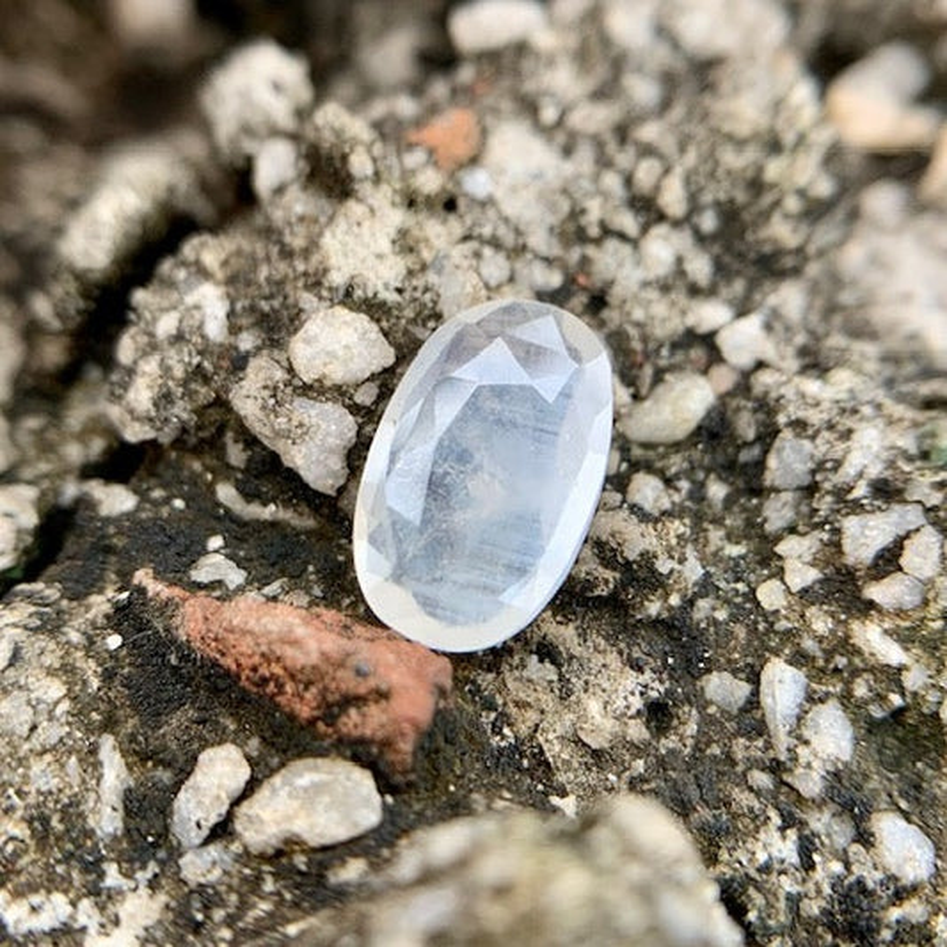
Estimate how far from the lens the small white pebble at pixel (x=310, y=807) is. Answer in centimeters. Format: JSON Answer: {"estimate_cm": 5.5}
Estimate the oval cut gemstone at pixel (x=485, y=475)'s real width, not how big it looks in the image. Answer in centimeters. Format: JSON Answer: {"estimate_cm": 0.7}
Please report the distance between the lens and the oval cut gemstone at pixel (x=485, y=475). Answer in centimeters. Format: JSON Answer: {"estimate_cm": 5.8}
How much distance separates the camera from the orange-brown rock fragment at pixel (x=317, y=667), in centimeters? Format: JSON Answer: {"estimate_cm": 5.6}
How long is it, the oval cut gemstone at pixel (x=485, y=475), in centimeters? Format: JSON Answer: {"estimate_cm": 1.2}
